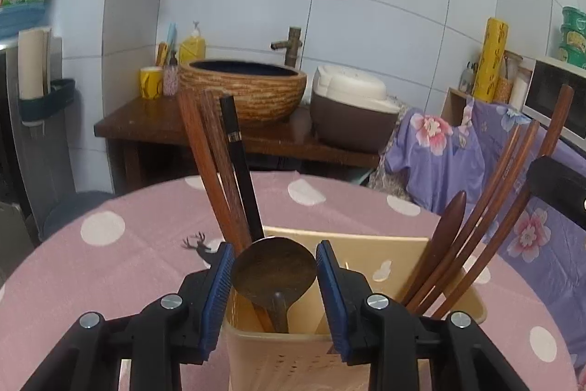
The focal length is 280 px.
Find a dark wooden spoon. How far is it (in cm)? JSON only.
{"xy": [273, 271], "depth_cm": 11.5}
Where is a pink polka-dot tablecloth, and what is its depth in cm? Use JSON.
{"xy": [127, 259], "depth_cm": 30.1}
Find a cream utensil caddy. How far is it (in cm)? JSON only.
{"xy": [298, 370], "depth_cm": 12.1}
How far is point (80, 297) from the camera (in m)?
0.236
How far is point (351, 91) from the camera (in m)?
0.619
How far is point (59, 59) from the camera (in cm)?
60.4
